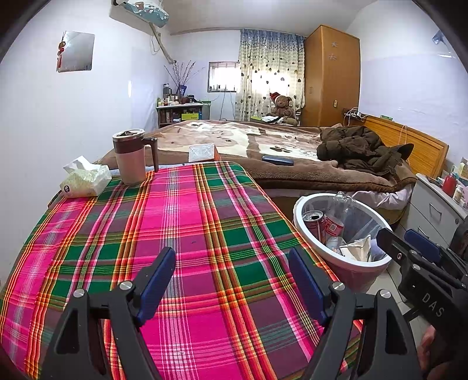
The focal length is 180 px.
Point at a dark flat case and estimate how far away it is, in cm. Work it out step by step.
Pixel: (278, 160)
Edges: (261, 158), (294, 162)
Size in pixels = √((294 - 261)² + (162 - 158)²) = 33 px
Actual size ≈ 15.0 cm
Distance = focal length · actual size / size in pixels = 180 · 15.0 / 33 = 81.8 cm
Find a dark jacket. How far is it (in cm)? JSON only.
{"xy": [357, 149], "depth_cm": 76.6}
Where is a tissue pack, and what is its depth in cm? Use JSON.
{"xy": [86, 181], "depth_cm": 33.3}
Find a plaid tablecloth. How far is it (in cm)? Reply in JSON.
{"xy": [181, 228], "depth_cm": 29.1}
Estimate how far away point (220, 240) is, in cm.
27.2
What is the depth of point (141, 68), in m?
1.554
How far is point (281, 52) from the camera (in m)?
1.935
